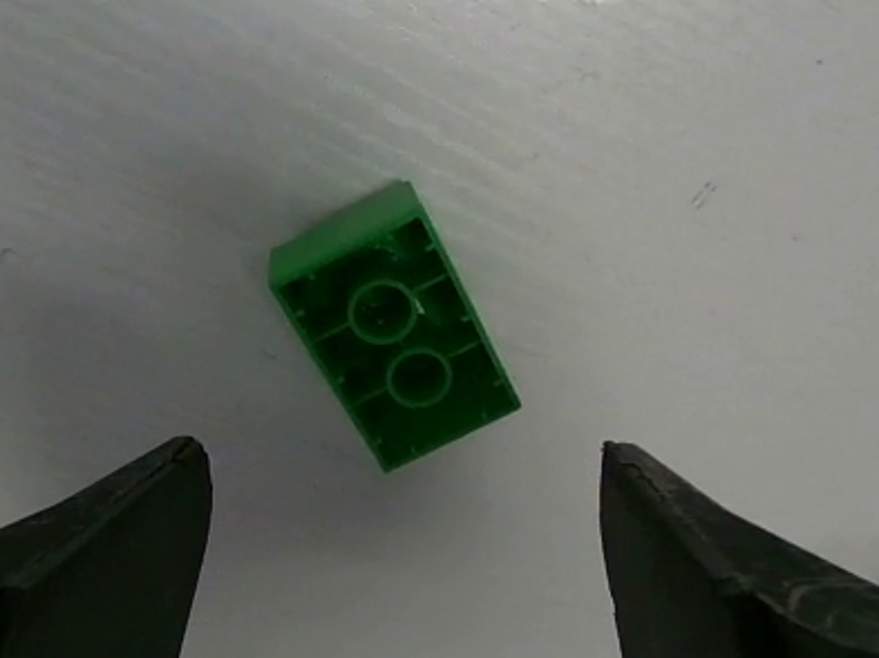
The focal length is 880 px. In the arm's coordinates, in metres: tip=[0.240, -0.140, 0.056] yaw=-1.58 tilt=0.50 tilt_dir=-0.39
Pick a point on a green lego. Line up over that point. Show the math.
Green lego: pixel (367, 287)
Spot straight below the gripper: (380, 391)
Gap right in the picture ≈ -0.002 m
Gap up in the picture ≈ 0.022 m
Picture right, in the arm's axes = (cos(yaw), sin(yaw)) = (cos(-1.58), sin(-1.58)) = (-0.009, -1.000)
Picture up, in the arm's axes = (-sin(yaw), cos(yaw)) = (1.000, -0.009)
Move = gap right × picture right + gap up × picture up = -0.002 × (-0.009, -1.000) + 0.022 × (1.000, -0.009) = (0.022, 0.002) m
New position = tip + move = (0.240, -0.140) + (0.022, 0.002) = (0.262, -0.138) m
Length of the move = √(0.022² + 0.002²) = 0.022 m
Lined up before the move (within 0.02 m)? 0.022 ≥ 0.02, so no
